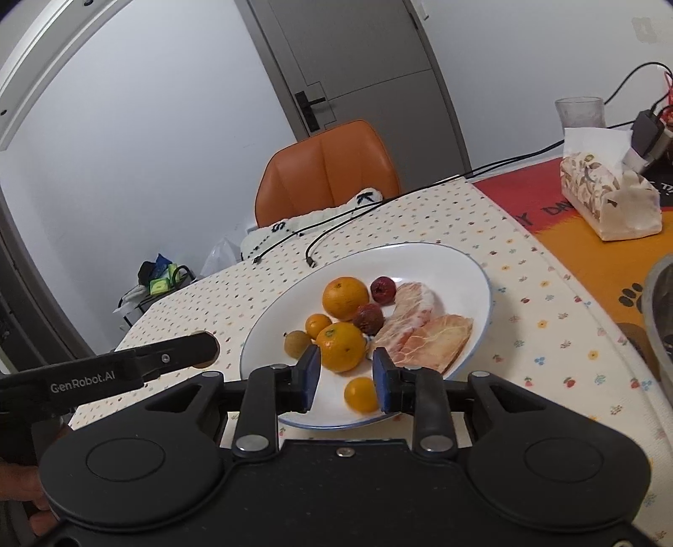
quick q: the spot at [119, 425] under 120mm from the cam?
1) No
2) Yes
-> 2)
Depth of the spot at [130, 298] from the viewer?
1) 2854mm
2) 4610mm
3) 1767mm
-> 3)
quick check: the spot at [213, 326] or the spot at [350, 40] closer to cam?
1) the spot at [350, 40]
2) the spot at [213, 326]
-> 2)
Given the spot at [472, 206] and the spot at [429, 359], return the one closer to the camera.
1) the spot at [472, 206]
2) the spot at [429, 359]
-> 2)
